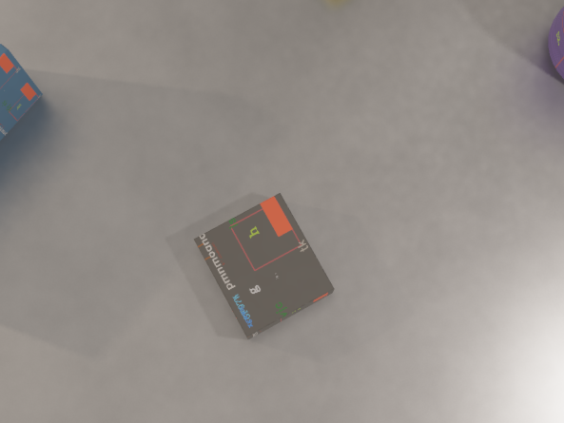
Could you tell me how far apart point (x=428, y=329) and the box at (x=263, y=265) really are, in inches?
It's about 5.3 inches.
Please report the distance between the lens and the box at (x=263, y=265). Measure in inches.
26.7 inches or so.
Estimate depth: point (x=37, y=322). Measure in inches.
It's 27.5 inches away.
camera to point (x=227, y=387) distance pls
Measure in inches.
The camera is 27.1 inches from point (x=227, y=387).
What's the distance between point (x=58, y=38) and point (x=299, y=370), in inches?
Estimated: 12.7 inches.
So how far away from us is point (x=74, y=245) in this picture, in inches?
Point (x=74, y=245) sits about 27.9 inches away.
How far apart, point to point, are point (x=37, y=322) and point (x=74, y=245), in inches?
Roughly 2.5 inches.
